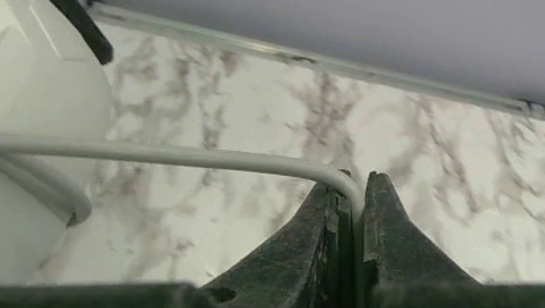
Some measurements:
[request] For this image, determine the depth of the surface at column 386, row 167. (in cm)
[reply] 67.3 cm
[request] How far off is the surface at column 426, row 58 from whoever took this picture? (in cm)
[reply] 77.0 cm
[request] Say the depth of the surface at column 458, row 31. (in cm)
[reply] 72.1 cm
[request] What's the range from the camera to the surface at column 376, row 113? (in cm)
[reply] 71.0 cm
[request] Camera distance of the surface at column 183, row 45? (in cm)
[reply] 69.8 cm
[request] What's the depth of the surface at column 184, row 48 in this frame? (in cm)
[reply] 69.8 cm
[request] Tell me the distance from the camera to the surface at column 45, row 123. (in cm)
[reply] 15.6 cm
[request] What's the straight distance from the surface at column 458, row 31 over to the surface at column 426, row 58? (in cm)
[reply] 6.5 cm
